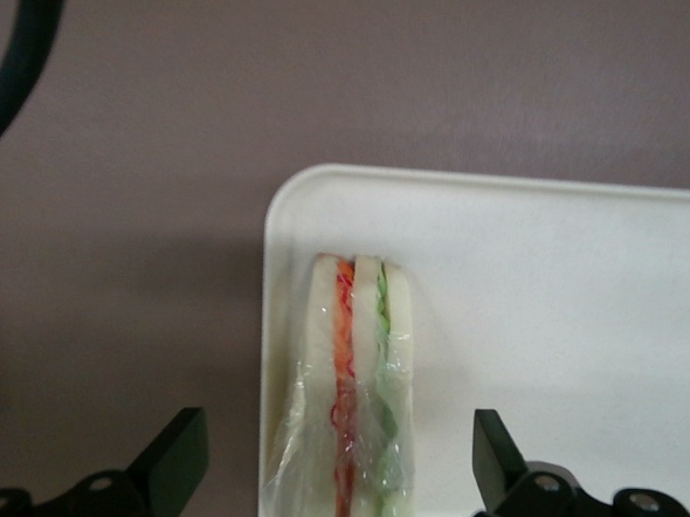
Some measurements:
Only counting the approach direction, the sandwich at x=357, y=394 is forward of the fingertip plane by 3.1 cm.
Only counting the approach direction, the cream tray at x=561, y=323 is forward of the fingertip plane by 7.9 cm.
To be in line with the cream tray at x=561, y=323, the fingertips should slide 11.0 cm right.
